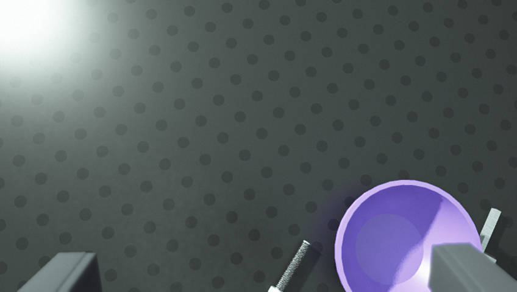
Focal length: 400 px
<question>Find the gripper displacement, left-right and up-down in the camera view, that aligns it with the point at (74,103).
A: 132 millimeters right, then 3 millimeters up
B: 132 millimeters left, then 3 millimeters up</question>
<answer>B</answer>
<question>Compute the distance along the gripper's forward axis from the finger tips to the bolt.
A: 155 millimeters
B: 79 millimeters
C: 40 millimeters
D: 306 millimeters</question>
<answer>A</answer>
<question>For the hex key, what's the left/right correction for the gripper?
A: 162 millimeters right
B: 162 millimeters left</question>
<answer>A</answer>
